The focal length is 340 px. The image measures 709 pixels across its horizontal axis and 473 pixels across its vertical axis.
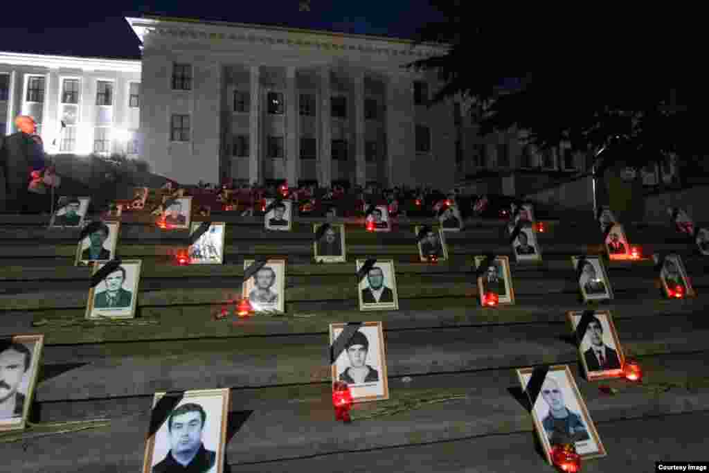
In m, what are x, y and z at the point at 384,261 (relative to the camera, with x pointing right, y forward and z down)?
(0.32, 3.60, 0.26)

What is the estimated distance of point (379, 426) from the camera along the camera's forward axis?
2.08 metres

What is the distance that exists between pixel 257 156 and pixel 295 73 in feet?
22.9

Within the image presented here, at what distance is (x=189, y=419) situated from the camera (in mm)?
1855

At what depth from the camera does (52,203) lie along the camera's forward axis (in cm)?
550

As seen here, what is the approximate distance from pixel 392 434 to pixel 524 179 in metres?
24.4

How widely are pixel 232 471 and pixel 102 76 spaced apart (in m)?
38.2

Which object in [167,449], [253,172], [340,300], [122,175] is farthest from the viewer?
[253,172]

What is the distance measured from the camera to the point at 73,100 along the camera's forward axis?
2961cm

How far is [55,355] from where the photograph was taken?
2596 millimetres

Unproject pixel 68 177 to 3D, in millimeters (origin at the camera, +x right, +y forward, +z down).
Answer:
(-7117, 8570, -1467)

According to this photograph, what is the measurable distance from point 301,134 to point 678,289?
2582 cm

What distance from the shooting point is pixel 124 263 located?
315 cm

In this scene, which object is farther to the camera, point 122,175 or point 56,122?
point 56,122

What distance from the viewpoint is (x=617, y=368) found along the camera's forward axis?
2787 millimetres

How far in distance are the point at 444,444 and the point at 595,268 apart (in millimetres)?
2951

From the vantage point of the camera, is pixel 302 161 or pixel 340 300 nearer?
pixel 340 300

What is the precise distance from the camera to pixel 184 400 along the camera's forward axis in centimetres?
189

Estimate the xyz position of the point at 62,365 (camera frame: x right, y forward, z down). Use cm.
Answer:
(-211, 249, 93)

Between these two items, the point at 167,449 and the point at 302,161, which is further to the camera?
the point at 302,161

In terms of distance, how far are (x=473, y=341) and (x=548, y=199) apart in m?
15.9

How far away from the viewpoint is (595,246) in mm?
5398

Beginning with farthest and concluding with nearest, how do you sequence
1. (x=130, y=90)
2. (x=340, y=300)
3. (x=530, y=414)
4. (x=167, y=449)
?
(x=130, y=90) > (x=340, y=300) > (x=530, y=414) > (x=167, y=449)
